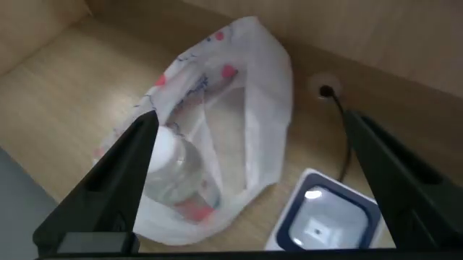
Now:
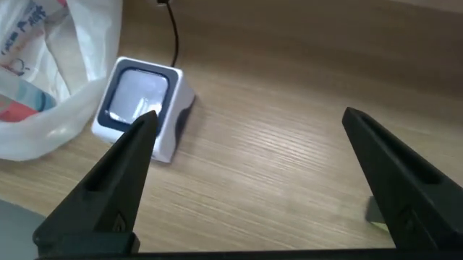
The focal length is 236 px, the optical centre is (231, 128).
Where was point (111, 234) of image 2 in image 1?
on the gripper
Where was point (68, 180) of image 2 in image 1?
out of view
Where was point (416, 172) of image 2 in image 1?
on the gripper
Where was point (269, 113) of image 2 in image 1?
out of view
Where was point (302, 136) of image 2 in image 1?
out of view
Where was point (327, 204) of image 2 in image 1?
out of view
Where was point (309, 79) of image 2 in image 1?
out of view
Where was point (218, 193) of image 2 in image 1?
out of view
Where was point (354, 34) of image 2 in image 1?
out of view
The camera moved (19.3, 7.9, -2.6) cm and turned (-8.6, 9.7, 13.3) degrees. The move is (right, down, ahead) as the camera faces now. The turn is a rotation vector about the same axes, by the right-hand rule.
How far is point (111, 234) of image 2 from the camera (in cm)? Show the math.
In image 1: it moves with the camera, so can't triangulate
Depth ≈ 6.0 cm
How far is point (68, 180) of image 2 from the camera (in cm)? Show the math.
In image 1: out of view, so can't triangulate
Depth ≈ 31.4 cm
